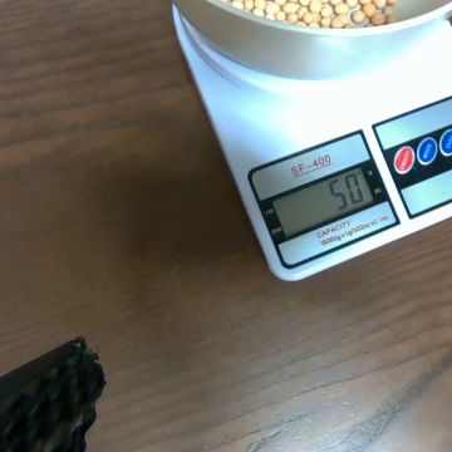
[request] Between the display and the image centre, which has the larger pixel x-coordinate, the centre or the object?
[reply] The object.
[request] Right or left: which direction should I push the display to widen its gap from the photo's centre line?
[reply] Right.
